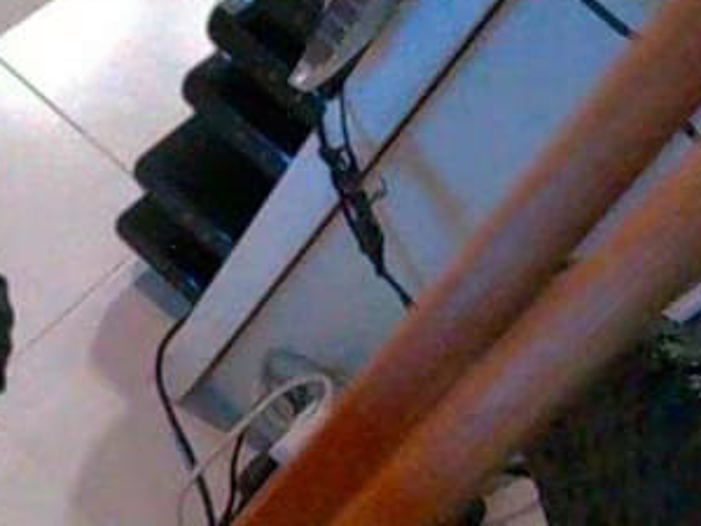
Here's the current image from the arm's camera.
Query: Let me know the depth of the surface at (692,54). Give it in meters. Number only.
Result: 0.08
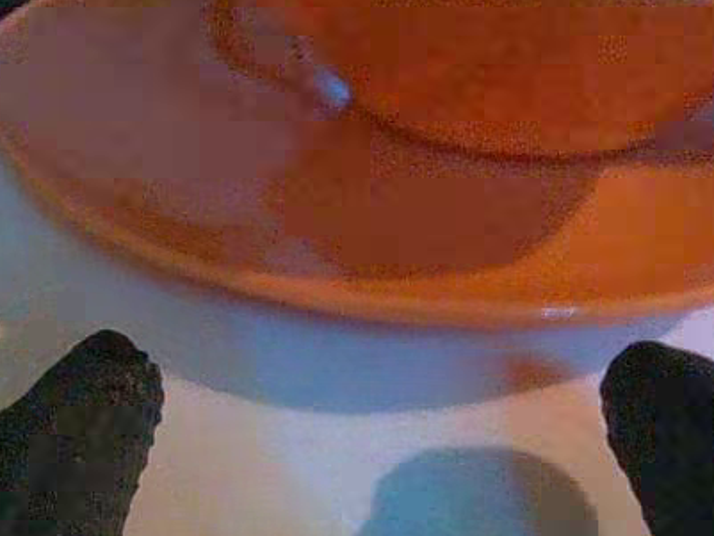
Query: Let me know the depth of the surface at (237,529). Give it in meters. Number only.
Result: 0.10
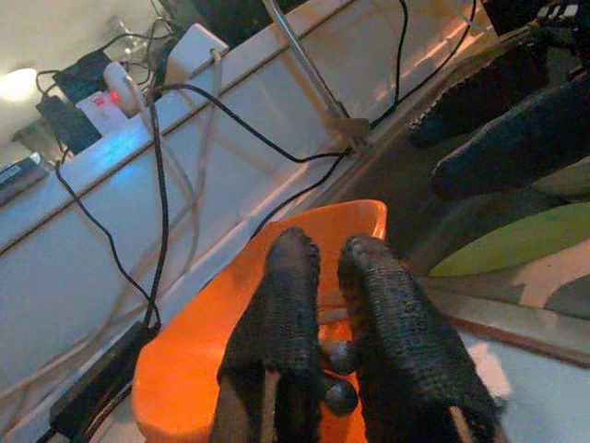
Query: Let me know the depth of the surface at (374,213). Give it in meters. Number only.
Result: 0.22
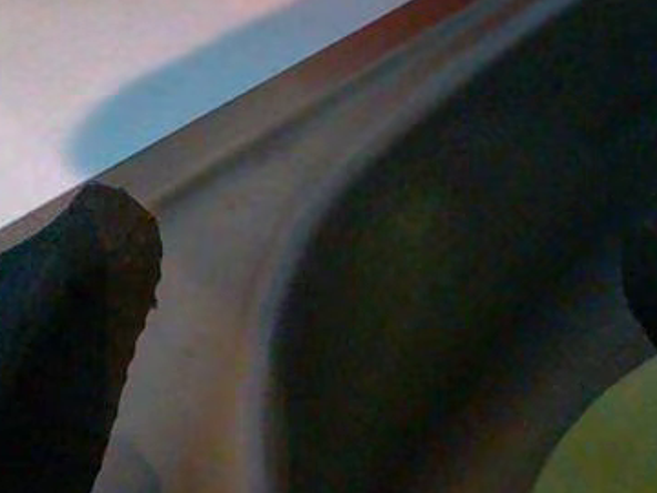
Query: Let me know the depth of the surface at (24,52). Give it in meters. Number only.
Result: 0.22
